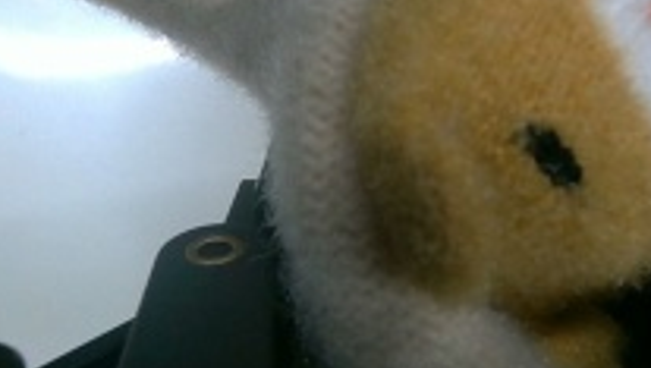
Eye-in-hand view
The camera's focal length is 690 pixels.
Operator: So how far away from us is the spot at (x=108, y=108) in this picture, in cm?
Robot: about 22cm
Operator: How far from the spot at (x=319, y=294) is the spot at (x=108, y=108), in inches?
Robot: about 6in
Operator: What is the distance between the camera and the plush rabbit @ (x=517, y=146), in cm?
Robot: about 7cm
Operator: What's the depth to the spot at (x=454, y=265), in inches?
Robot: about 3in
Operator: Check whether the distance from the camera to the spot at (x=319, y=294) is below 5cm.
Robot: no
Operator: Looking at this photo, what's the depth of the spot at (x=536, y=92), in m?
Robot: about 0.07m
